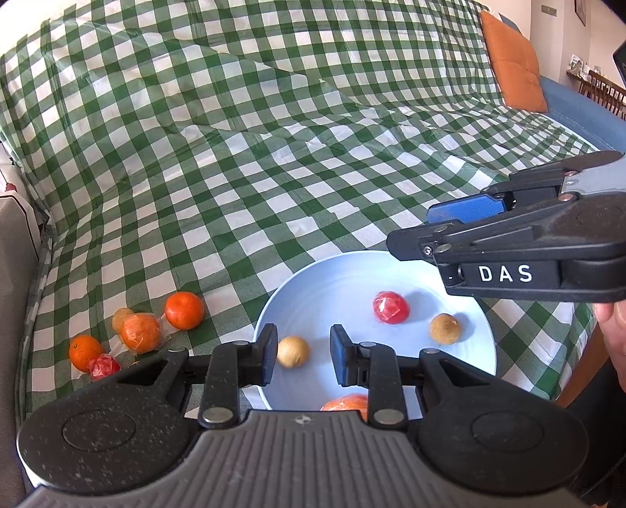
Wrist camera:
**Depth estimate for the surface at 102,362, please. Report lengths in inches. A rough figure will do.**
8

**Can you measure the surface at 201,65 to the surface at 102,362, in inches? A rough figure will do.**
20

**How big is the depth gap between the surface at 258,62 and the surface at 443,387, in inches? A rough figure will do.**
15

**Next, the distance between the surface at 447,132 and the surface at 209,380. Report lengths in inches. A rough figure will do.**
23

